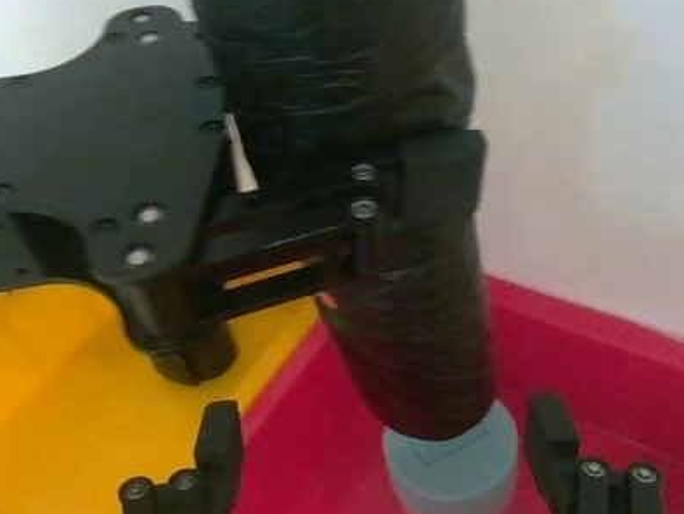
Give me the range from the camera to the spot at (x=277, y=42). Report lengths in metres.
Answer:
0.110 m.
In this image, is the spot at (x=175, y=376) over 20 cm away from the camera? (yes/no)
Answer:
Yes.
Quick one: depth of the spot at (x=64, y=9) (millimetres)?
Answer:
341 mm.
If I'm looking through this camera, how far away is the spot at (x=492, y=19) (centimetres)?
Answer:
21.5 cm.
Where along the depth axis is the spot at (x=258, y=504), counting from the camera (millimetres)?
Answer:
296 mm.
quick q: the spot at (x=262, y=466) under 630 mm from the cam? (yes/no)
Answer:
Yes.
